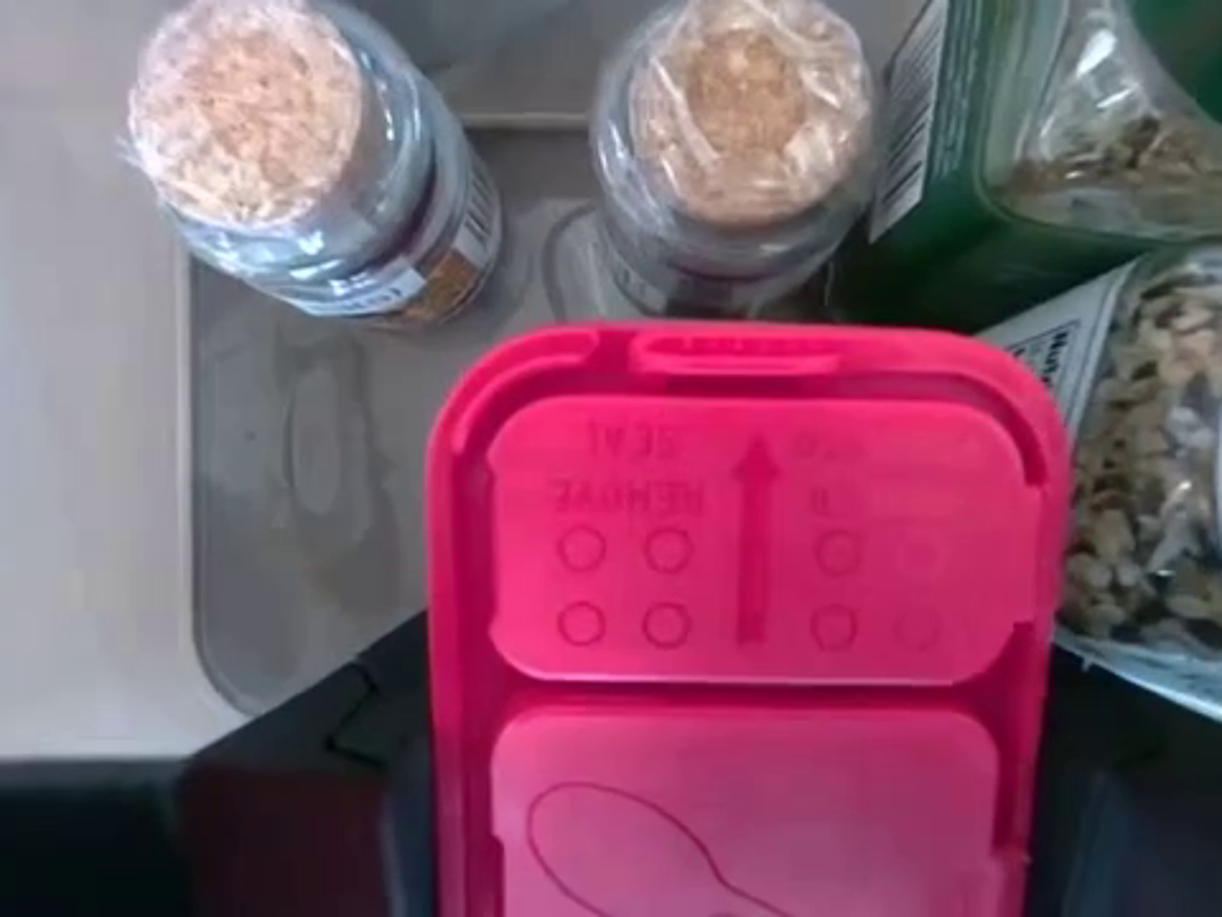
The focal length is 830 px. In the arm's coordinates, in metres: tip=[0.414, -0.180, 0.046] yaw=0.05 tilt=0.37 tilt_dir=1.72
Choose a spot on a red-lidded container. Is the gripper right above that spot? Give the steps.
Red-lidded container: at (742, 612)
Where the gripper would land: (701, 594)
Error right in the picture ≈ 0.000 m
Error up in the picture ≈ 0.006 m (as if seen from straight overhead; perspective puts the point's pixel below the landing spot)
Picture right, in the arm's axes = (cos(yaw), sin(yaw)) = (cos(0.05), sin(0.05)) = (0.999, 0.050)
Picture up, in the arm's axes = (-sin(yaw), cos(yaw)) = (-0.050, 0.999)
Move = error right × picture right + error up × picture up = 0.000 × (0.999, 0.050) + 0.006 × (-0.050, 0.999) = (0.000, 0.006) m
New position = tip + move = (0.414, -0.180) + (0.000, 0.006) = (0.414, -0.174) m
Distance to move = √(0.000² + 0.006²) = 0.006 m
Lined up (within 0.02 m)? 0.006 < 0.02, so yes
